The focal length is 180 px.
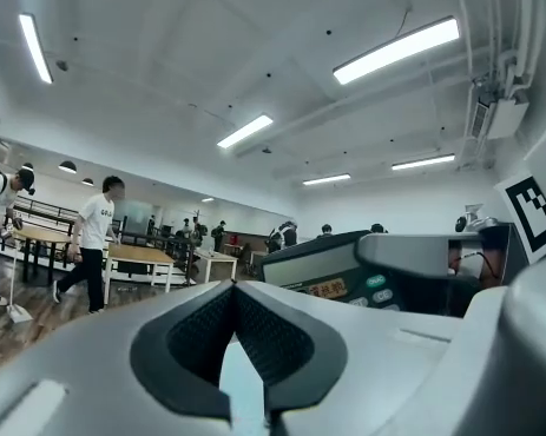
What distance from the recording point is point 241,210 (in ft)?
22.828

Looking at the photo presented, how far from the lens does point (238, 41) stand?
1647 mm

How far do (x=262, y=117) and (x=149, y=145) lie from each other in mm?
2628

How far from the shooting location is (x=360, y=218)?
5.105m

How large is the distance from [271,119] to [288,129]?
1.404m

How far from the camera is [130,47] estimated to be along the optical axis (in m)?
1.345

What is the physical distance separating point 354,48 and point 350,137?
1.878 m

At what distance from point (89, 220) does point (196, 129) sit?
122.65 inches

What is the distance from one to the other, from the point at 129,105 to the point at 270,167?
4.090 m

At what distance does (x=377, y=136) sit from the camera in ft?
10.685

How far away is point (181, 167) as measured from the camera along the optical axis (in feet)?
11.545

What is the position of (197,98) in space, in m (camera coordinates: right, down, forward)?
(-1.336, -2.245, 2.656)

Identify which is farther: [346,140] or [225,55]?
[346,140]

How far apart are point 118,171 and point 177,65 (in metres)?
2.373

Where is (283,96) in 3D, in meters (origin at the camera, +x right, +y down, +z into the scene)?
(0.258, -2.036, 2.621)

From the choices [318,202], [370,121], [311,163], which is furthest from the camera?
[318,202]

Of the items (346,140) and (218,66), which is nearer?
(218,66)

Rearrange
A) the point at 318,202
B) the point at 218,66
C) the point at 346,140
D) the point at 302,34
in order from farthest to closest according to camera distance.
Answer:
the point at 318,202
the point at 346,140
the point at 218,66
the point at 302,34

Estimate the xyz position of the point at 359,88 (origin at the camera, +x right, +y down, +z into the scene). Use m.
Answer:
(1.427, -1.911, 2.288)

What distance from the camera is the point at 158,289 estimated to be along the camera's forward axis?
2.869m

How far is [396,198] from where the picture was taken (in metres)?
4.521

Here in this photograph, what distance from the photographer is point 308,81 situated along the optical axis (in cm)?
229.8

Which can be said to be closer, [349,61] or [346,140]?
[349,61]
